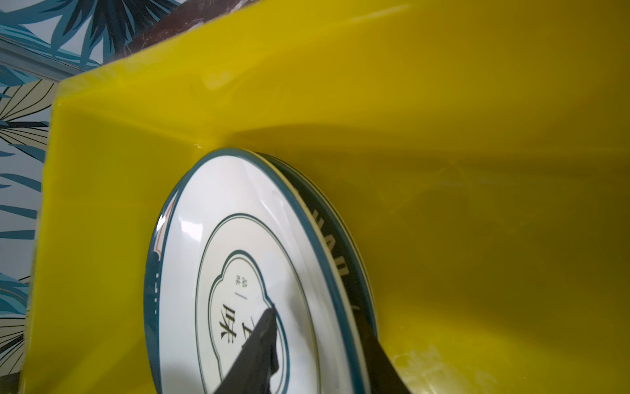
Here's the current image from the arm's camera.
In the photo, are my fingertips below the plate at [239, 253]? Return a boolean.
True
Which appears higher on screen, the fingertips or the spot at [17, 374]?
The fingertips
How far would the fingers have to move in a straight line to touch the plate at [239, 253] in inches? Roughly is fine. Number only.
2
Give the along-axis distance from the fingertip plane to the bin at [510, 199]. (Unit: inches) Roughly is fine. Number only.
1
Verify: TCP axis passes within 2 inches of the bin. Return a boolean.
False
